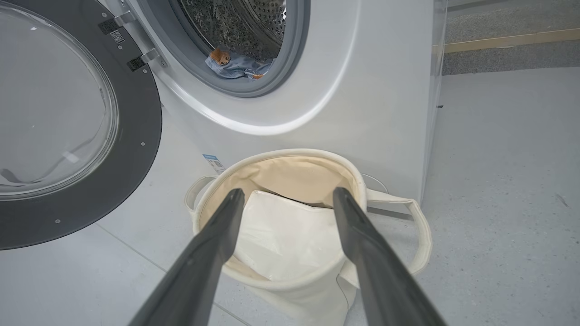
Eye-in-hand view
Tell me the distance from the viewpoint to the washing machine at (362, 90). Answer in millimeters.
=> 297 mm
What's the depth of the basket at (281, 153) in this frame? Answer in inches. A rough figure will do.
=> 18 in
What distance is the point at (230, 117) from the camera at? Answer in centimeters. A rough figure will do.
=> 51 cm
